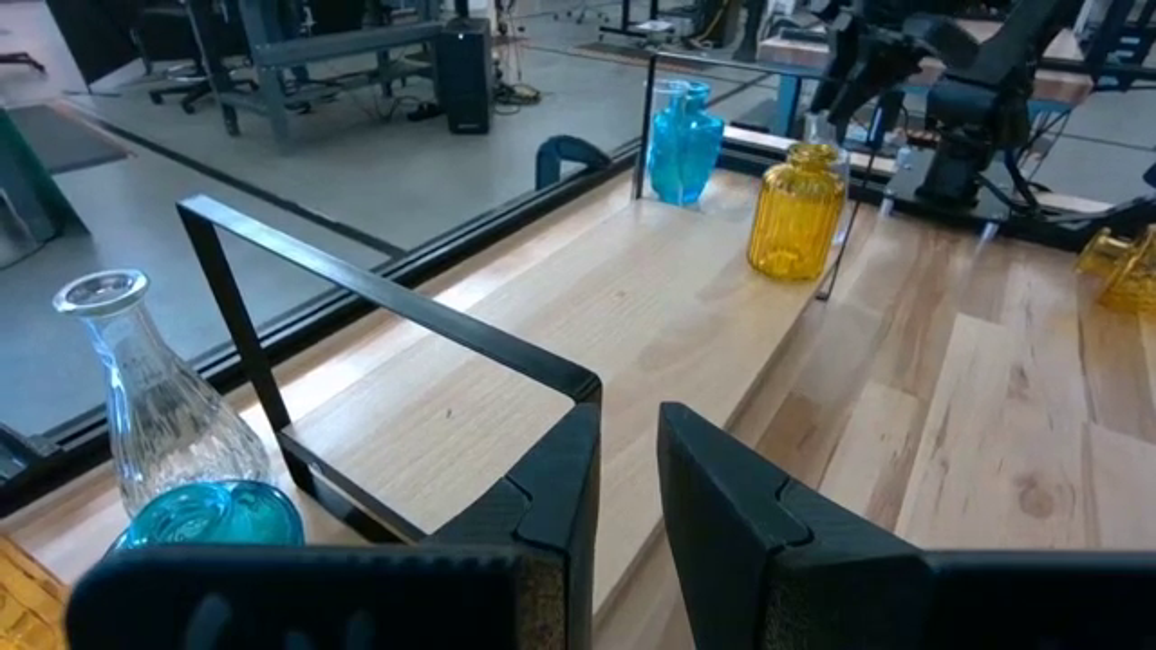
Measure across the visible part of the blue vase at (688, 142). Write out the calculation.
Physical size ≈ 7.9 cm
Edge pixels: (650, 138), (720, 147)
Apparent size = √((720 − 650)² + (147 − 138)²) = 71 px
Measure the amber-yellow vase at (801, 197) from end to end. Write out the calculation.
Physical size ≈ 10.2 cm
Edge pixels: (783, 278), (814, 145)
Apparent size = √((814 − 783)² + (278 − 145)²) = 137 px
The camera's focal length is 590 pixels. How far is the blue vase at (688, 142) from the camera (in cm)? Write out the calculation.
Distance from the camera = focal length × physical size / apparent size = 590 × 7.9 / 71 = 65.6 cm
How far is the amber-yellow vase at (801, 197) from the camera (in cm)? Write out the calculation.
Distance from the camera = focal length × physical size / apparent size = 590 × 10.2 / 137 = 43.9 cm
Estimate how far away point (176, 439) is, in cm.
26.9
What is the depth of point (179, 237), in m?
2.46
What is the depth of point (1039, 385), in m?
0.43
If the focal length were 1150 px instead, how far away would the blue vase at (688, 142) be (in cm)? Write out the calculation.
Distance from the camera = focal length × physical size / apparent size = 1150 × 7.9 / 71 = 128.0 cm
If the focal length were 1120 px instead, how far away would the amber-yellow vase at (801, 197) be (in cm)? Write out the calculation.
Distance from the camera = focal length × physical size / apparent size = 1120 × 10.2 / 137 = 83.4 cm
